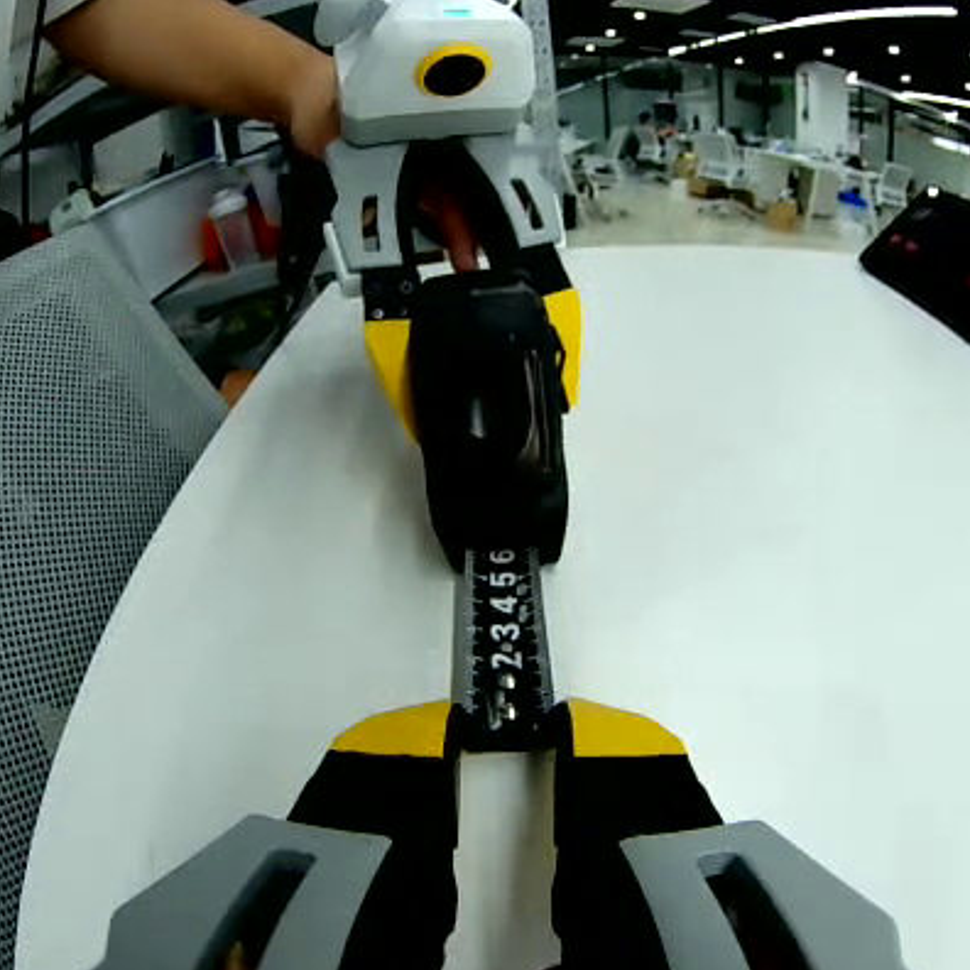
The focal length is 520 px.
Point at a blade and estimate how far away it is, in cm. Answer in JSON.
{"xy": [505, 696], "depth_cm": 11.5}
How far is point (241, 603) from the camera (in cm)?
16.6
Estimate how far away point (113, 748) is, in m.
0.11
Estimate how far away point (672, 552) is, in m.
0.18
